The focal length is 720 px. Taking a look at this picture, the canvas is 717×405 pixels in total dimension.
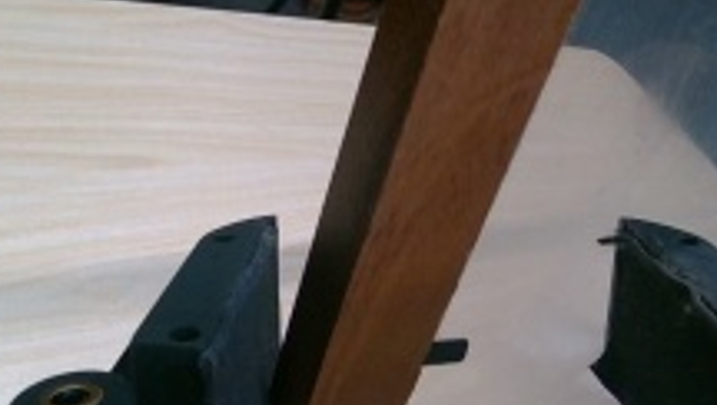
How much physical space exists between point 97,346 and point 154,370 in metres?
0.184

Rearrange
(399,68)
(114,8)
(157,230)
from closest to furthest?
(399,68)
(157,230)
(114,8)

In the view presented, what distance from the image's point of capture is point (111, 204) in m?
0.283

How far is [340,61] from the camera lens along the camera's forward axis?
430mm

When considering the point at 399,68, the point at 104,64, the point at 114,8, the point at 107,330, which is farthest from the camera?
the point at 114,8

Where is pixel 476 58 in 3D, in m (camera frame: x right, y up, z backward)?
(0.012, 0.014, -0.073)

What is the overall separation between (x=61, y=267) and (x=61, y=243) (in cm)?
1.0

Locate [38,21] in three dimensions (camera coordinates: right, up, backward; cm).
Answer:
(-14.6, 8.2, -33.9)

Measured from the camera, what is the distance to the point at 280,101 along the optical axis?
0.378 metres

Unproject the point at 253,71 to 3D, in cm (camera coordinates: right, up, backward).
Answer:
(-5.5, 6.8, -38.6)

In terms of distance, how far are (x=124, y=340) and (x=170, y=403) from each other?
0.614 feet

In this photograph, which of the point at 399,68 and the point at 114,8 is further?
the point at 114,8

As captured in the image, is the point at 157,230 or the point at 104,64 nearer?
the point at 157,230

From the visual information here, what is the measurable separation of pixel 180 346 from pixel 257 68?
33.3cm

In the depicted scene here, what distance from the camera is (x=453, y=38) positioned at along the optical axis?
0.232 feet

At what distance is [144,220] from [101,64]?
0.308 feet

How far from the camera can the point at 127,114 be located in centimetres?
32.2

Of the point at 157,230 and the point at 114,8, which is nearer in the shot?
the point at 157,230

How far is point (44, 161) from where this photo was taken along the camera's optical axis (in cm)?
28.5

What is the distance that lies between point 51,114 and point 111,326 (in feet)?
0.345

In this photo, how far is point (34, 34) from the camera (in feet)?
1.092

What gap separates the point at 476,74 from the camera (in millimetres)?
74

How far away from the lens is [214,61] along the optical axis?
377 mm
